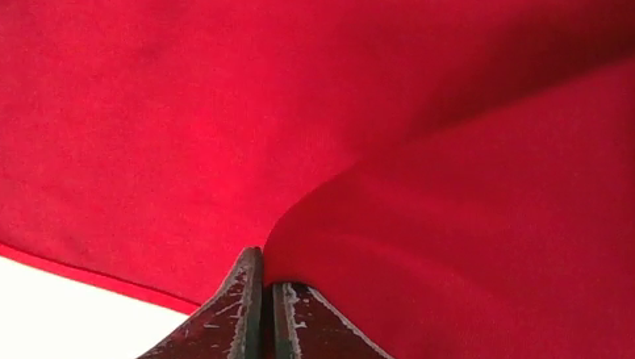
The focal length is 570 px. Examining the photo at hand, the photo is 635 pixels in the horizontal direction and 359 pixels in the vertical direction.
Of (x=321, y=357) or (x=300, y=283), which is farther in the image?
(x=300, y=283)

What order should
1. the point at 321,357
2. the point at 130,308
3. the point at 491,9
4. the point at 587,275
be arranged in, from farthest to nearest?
the point at 130,308 > the point at 587,275 > the point at 491,9 > the point at 321,357

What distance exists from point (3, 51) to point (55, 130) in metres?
0.035

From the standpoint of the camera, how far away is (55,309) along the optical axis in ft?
0.903

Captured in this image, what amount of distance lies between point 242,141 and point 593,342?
0.153 metres

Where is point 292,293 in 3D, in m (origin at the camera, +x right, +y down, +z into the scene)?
(-0.005, 0.021, 0.105)

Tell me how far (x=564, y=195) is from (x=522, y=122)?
1.25 inches

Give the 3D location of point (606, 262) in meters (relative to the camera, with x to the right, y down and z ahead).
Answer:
(0.108, 0.031, 0.219)

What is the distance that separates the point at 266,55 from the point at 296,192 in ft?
0.197

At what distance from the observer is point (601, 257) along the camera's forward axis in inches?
8.59

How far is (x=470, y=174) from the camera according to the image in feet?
0.689

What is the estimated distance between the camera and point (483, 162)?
209 mm

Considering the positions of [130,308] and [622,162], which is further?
[130,308]

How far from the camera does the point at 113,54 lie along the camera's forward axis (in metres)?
0.204

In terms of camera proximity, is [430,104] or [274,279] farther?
[430,104]

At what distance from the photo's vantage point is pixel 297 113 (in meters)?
0.217

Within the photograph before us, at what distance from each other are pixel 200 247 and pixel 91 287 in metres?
0.062

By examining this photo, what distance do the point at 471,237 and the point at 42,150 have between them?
172 millimetres

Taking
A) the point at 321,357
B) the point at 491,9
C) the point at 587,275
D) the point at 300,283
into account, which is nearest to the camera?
the point at 321,357

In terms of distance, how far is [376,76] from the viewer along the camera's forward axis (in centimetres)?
21.0

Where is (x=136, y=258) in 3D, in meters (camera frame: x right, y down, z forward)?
(-0.083, 0.036, 0.256)

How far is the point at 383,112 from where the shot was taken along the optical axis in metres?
0.217

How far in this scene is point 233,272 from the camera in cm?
11.9
